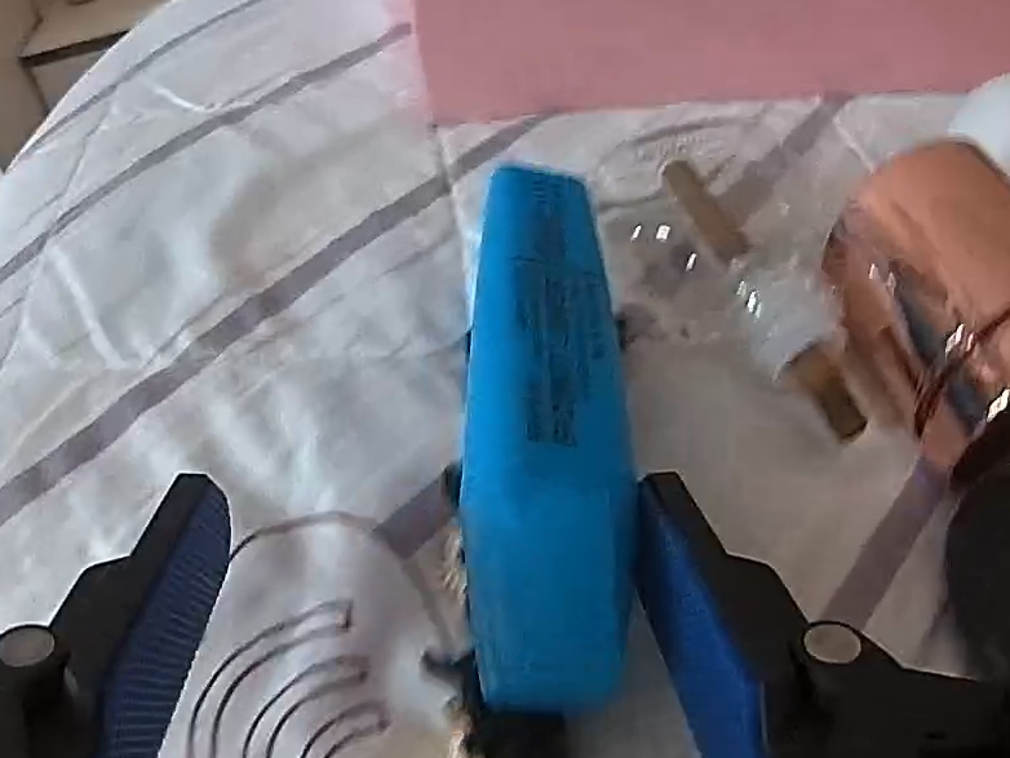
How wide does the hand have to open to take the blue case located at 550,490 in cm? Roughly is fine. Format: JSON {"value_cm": 2}
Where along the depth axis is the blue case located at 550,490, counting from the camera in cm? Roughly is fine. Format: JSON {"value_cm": 10}
